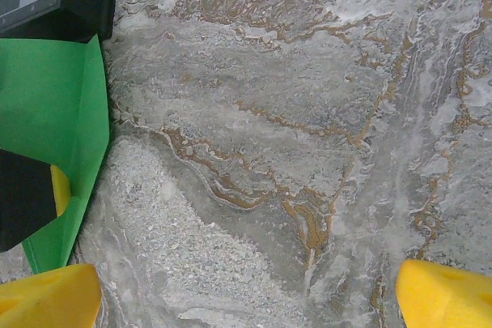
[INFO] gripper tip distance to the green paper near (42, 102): 0.216 metres.
